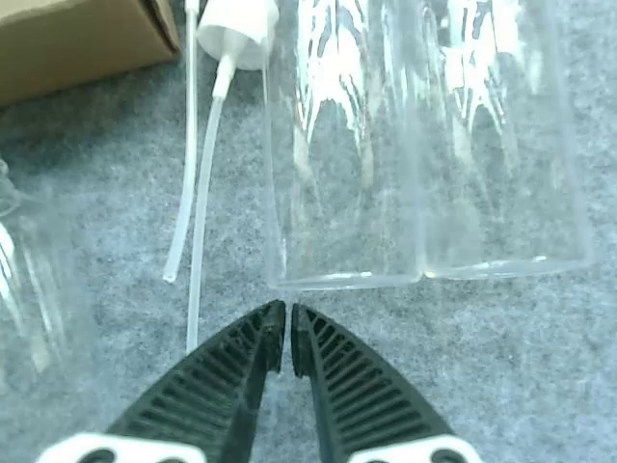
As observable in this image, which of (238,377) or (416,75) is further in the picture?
(416,75)

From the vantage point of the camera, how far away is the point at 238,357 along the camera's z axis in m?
0.10

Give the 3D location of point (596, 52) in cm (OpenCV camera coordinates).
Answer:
(9.4, -6.1, 14.8)

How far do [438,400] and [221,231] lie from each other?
86mm

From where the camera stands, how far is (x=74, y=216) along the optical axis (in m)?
0.14

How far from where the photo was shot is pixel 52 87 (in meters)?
0.14

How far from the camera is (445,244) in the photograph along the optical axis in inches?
5.48

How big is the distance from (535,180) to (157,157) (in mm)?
124

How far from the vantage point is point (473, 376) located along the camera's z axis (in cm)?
13.3

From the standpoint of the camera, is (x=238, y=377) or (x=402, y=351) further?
(x=402, y=351)

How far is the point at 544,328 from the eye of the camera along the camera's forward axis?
0.443 feet

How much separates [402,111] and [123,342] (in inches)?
4.59

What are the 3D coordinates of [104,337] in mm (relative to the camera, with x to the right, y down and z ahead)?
(-67, 33, 137)

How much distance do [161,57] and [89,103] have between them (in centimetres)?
2.9

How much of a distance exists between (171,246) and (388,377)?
0.08 m

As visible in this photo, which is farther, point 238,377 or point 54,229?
point 54,229

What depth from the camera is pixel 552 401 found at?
0.432 feet

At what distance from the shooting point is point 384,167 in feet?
0.47

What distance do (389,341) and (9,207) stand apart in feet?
0.43

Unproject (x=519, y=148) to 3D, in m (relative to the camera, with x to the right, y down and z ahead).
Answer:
(0.066, -0.028, 0.143)

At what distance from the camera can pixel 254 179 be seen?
5.65 inches
